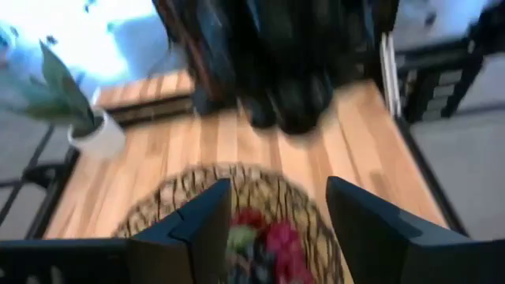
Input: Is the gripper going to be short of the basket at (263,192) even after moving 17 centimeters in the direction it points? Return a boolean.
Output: True
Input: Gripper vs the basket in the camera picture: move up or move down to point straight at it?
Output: down
